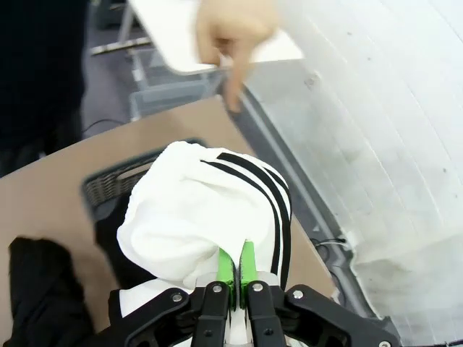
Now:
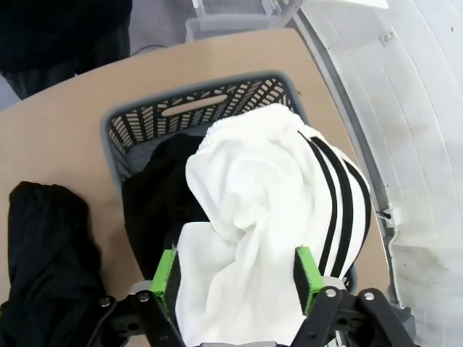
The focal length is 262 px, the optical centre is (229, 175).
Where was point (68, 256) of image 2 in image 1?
[60, 288]
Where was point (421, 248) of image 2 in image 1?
[382, 261]
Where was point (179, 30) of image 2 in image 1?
[124, 103]
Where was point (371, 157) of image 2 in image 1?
[316, 192]
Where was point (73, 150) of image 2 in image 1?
[54, 212]
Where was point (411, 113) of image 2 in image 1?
[344, 143]
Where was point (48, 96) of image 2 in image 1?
[29, 171]
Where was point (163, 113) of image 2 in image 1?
[118, 178]
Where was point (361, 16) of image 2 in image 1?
[285, 65]
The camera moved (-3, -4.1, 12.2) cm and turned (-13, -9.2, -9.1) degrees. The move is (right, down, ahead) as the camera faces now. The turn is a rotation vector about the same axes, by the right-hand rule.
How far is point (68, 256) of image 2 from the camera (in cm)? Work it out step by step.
Match in image 1: (60, 288)
Lens distortion: too large to triangulate
Depth by eye: about 25.8 cm
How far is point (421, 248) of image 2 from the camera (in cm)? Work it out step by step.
Match in image 1: (382, 261)
Lens distortion: too large to triangulate
Depth by eye: about 124.8 cm
